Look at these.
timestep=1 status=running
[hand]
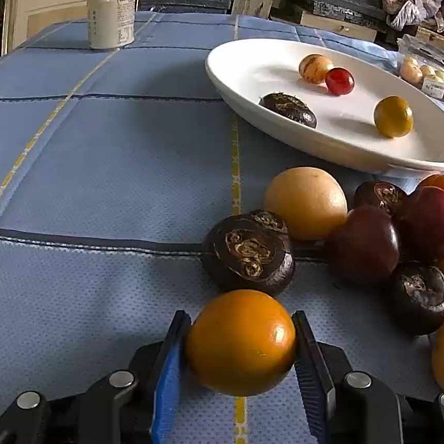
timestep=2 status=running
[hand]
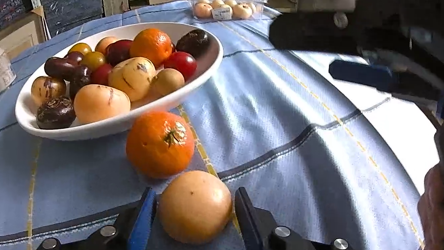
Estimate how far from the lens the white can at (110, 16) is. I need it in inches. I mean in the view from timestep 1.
About 11.9 inches.
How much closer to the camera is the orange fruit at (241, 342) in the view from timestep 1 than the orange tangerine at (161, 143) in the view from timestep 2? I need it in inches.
1.0 inches.
